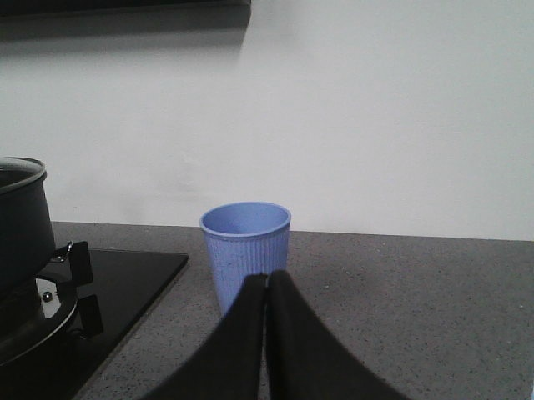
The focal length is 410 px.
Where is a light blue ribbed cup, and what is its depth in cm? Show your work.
Position in the image: (264, 237)
Edge pixels: (211, 262), (287, 244)
Size in the image = √((287 − 211)² + (262 − 244)²) = 78 px
True size ≈ 6.8 cm
Depth = focal length × true size ÷ size in the image = 410 × 6.8 ÷ 78 = 35.7 cm
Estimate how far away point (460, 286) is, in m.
0.44
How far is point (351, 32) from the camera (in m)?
0.50
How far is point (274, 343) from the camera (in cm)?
8.5
